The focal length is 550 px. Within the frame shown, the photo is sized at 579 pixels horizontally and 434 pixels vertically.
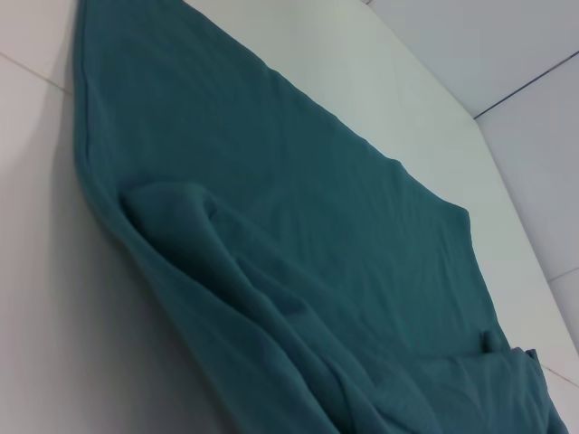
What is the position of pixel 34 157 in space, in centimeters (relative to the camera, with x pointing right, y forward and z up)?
(-11.5, 25.8, 2.9)

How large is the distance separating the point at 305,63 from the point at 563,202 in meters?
0.634

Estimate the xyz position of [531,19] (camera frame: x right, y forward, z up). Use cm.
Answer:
(43.4, 97.7, 35.4)

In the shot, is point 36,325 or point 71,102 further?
point 71,102

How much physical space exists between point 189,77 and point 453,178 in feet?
1.729

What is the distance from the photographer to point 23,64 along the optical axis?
281 mm

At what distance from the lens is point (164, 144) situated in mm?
331

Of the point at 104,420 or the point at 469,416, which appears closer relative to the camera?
the point at 104,420

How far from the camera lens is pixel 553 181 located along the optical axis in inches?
39.78

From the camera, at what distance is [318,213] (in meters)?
0.437

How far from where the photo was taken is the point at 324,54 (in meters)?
0.642

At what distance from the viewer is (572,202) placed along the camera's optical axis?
974 millimetres

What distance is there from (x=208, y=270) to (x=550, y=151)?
0.932m

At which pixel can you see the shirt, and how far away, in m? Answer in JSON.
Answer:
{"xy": [298, 254], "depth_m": 0.385}

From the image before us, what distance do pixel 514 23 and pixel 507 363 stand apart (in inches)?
26.64

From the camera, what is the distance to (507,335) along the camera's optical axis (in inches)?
25.24

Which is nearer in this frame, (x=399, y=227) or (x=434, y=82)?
(x=399, y=227)

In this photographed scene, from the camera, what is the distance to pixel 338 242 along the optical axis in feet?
1.436
